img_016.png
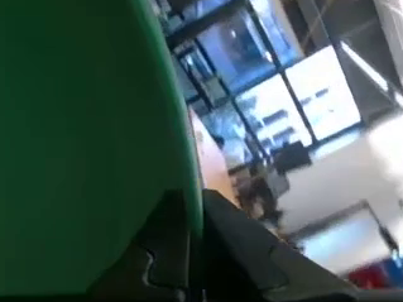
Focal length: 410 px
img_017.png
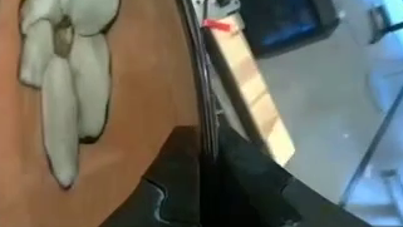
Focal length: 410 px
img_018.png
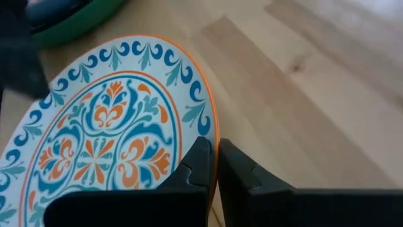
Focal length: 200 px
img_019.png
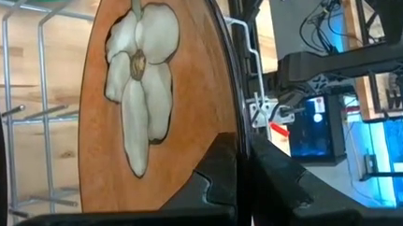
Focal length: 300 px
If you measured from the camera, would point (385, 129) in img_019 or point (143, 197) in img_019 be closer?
point (143, 197) in img_019
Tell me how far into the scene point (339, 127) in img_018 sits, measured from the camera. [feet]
0.4 ft
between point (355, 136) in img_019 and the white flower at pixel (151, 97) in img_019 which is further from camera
point (355, 136) in img_019
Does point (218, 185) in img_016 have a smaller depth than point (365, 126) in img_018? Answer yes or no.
no
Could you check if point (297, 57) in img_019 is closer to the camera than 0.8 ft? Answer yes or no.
no
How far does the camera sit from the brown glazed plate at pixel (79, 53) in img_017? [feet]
0.5 ft
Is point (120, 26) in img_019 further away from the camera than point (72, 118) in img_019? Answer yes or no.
no
